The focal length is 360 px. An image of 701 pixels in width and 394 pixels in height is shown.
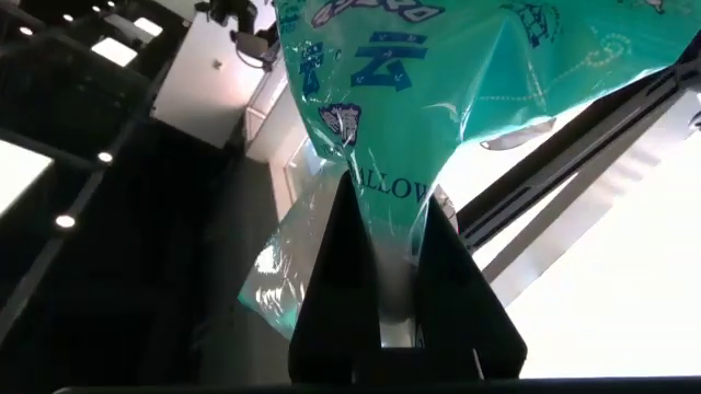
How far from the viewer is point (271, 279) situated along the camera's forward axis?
140 mm

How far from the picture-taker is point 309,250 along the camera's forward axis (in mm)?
126
